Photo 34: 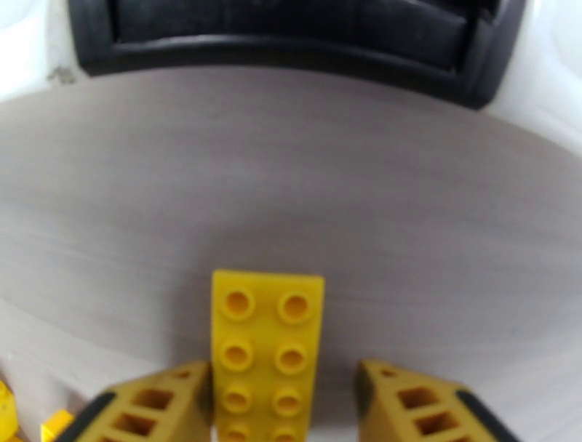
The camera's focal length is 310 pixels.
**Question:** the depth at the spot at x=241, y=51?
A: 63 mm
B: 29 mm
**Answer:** A: 63 mm

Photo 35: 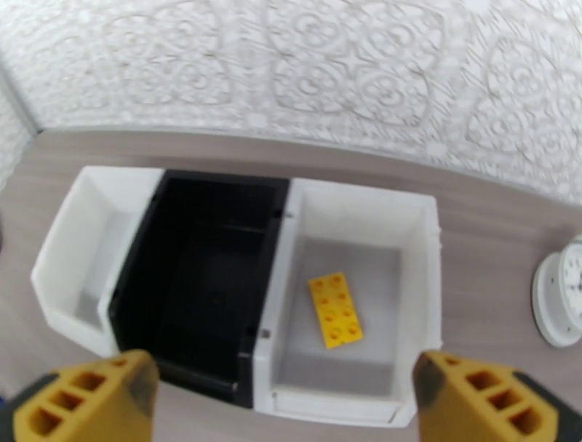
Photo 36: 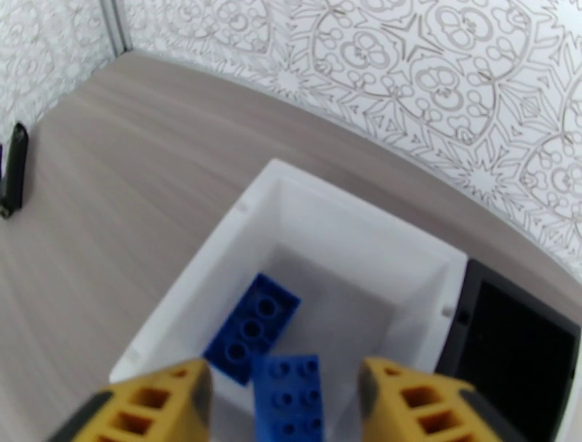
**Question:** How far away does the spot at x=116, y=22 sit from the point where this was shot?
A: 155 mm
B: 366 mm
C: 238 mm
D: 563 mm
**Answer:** B: 366 mm

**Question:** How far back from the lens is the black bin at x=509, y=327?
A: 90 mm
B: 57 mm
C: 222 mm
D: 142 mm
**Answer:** D: 142 mm

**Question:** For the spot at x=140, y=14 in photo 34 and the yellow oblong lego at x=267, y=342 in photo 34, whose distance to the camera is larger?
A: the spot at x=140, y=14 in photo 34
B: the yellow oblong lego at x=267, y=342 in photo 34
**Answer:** B: the yellow oblong lego at x=267, y=342 in photo 34

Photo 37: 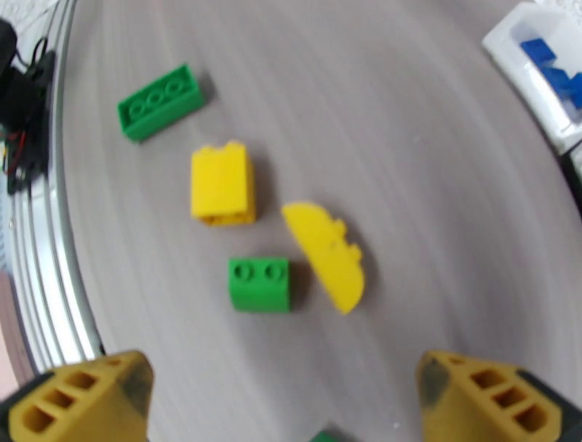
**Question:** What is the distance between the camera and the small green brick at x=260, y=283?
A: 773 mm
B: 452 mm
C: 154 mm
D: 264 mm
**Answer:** C: 154 mm

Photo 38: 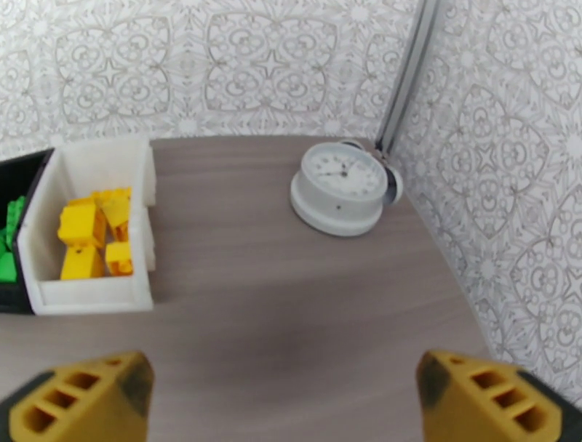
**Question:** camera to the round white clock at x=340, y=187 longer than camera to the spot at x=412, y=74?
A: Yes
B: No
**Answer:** B: No

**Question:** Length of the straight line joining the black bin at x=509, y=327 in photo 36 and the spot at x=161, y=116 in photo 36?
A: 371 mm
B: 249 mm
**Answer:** A: 371 mm

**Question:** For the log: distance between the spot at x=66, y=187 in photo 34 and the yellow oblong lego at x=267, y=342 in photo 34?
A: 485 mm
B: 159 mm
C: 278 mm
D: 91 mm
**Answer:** D: 91 mm

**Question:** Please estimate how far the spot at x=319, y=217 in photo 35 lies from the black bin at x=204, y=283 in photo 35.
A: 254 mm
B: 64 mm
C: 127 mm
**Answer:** C: 127 mm

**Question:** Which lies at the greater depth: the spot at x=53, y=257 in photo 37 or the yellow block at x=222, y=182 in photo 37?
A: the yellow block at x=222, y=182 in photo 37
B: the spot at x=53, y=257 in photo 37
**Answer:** B: the spot at x=53, y=257 in photo 37

